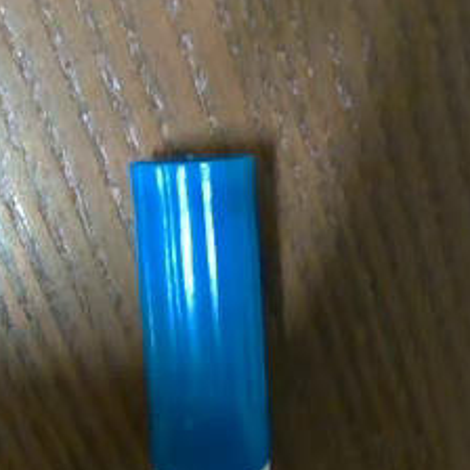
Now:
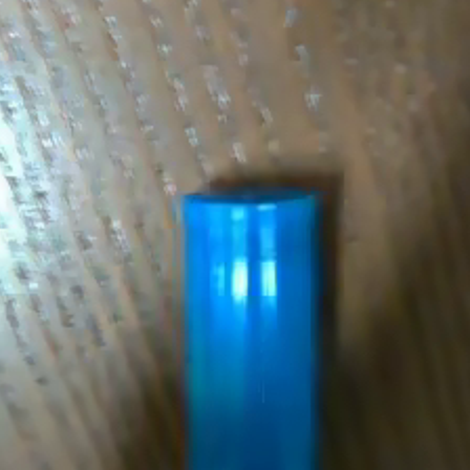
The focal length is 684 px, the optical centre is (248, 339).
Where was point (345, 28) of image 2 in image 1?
[226, 18]
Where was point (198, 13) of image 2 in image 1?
[87, 5]
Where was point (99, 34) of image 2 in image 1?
out of view
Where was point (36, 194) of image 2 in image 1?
out of view
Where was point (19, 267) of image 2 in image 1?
out of view
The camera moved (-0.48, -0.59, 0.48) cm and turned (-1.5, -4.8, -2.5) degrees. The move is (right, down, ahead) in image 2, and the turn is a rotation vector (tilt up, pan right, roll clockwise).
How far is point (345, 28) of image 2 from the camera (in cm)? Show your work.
Same point in image 1: (226, 18)
Lens distortion: small
With the camera's turn undone = (226, 18) rotated by (1.5, 4.8, 2.5) degrees = (298, -4)
Parallax in x = 298 - 345 = -47 px
Pixels from centre = 298 - 248 = 50 px
Depth = (focal length * move right - pixels from centre * move ahead) / parallax = (684 * (-0.48) - 50 * 0.48) / (-47) = (-328.32 - 24) / (-47) = -352.32 / (-47) = 7.5 cm
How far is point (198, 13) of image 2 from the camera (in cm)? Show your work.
Same point in image 1: (87, 5)
Lens distortion: small
With the camera's turn undone = (87, 5) rotated by (1.5, 4.8, 2.5) degrees = (160, -18)
Parallax in x = 160 - 198 = -38 px
Pixels from centre = 160 - 248 = -88 px
Depth = (focal length * move right - pixels from centre * move ahead) / parallax = (684 * (-0.48) - (-88) * 0.48) / (-38) = (-328.32 - (-42.24)) / (-38) = -286.08 / (-38) = 7.5 cm
